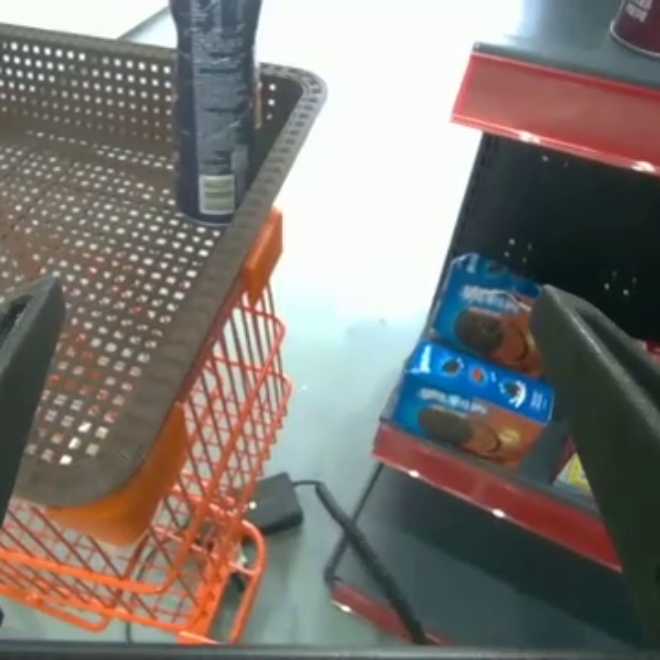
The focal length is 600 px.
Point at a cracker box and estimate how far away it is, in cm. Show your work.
Position in the image: (472, 404)
Endpoints: (404, 381), (540, 430)
Span in the image = sqrt((540 - 404)**2 + (430 - 381)**2) = 145 px
Actual span ~ 12.9 cm
Distance = focal length * actual span / span in the image = 600 * 12.9 / 145 = 53.4 cm
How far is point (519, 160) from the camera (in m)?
0.70
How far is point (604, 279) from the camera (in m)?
0.66
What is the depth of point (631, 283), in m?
0.65
